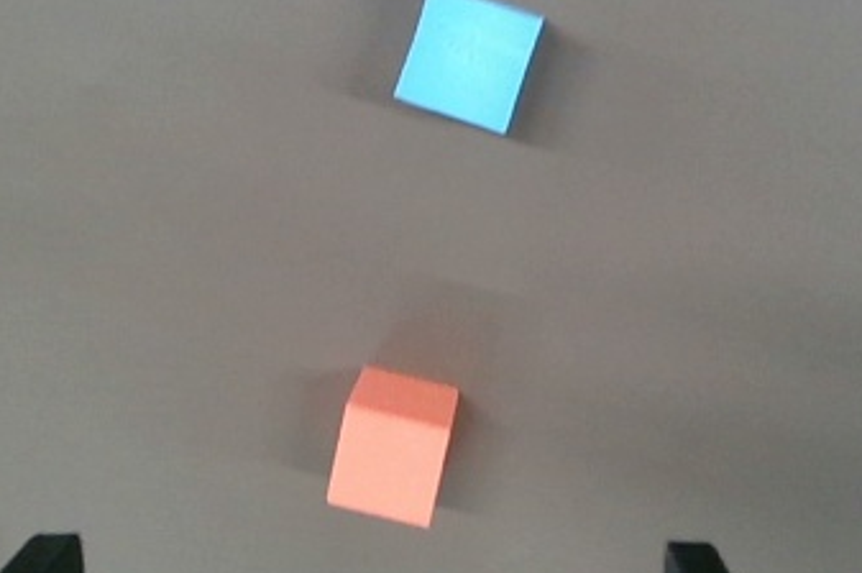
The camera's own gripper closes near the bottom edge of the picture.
- In this image, is the small sky-blue matte cube near [474, 44] less than 300 millimetres from the tips of the fingers?
- no
